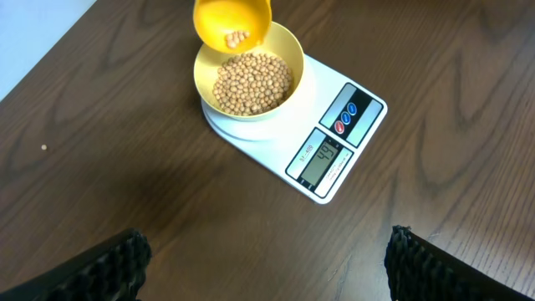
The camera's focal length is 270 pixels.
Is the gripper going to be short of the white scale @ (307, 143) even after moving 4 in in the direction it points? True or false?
True.

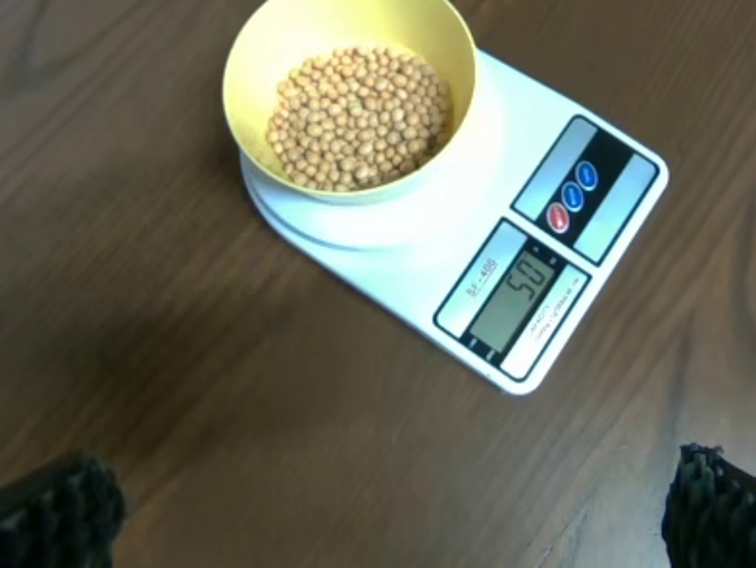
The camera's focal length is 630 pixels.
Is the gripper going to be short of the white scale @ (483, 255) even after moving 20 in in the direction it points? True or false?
False.

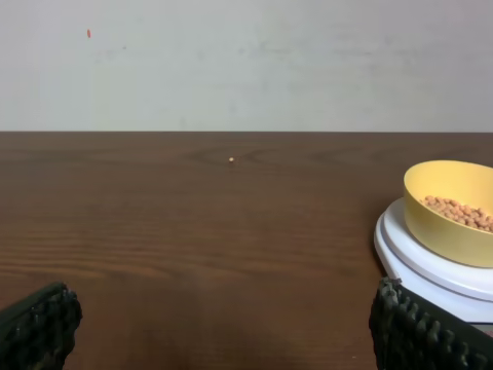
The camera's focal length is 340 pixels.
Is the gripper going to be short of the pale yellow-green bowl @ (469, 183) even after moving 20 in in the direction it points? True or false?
False.

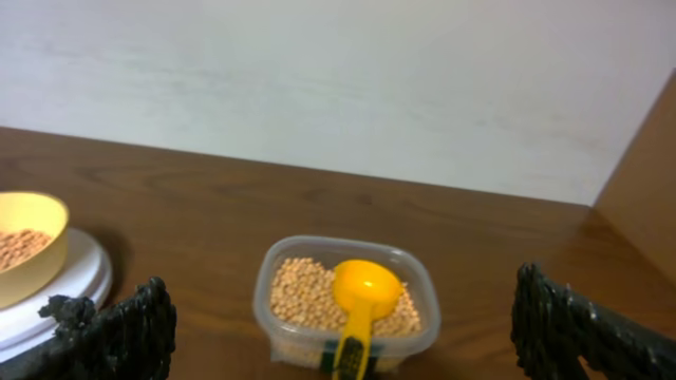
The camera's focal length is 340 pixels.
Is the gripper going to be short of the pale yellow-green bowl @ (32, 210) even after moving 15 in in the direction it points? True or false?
False.

